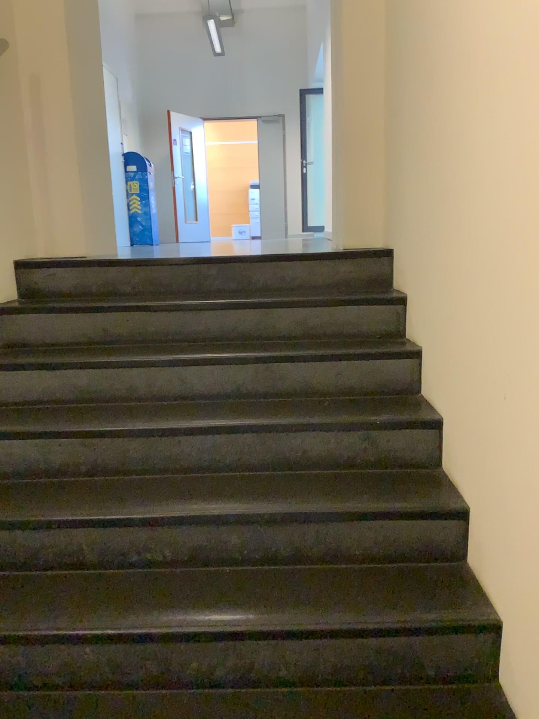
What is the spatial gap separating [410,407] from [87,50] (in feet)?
7.75

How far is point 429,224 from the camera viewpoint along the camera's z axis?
1.95 metres

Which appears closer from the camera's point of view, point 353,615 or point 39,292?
point 353,615

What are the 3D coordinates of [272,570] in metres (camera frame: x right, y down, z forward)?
(0.01, 0.61, 1.67)

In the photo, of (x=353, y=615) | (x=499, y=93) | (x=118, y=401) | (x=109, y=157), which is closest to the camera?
(x=499, y=93)

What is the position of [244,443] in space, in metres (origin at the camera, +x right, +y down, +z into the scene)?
(-0.08, 0.29, 1.91)

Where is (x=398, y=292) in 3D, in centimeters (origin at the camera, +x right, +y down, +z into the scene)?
(55, -25, 251)

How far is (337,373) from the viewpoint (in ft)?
7.08

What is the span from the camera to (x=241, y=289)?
2559mm

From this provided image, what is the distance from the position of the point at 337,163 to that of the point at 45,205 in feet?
4.53

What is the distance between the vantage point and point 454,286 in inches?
67.0

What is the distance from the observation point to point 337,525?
1.68 m

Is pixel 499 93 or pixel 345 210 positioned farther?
pixel 345 210

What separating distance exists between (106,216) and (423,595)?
2.52 m

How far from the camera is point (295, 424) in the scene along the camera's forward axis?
6.35 ft

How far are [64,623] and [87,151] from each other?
7.53 ft

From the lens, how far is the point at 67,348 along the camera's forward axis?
2371 millimetres

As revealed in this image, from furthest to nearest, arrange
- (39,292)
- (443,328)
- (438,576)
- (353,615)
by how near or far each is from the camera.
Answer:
(39,292) > (443,328) > (438,576) > (353,615)

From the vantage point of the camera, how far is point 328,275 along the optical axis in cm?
260

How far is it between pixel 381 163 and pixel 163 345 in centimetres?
136

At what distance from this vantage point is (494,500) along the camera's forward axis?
4.72 ft

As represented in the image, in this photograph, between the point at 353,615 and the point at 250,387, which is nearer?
the point at 353,615

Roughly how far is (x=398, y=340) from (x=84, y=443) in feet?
3.98
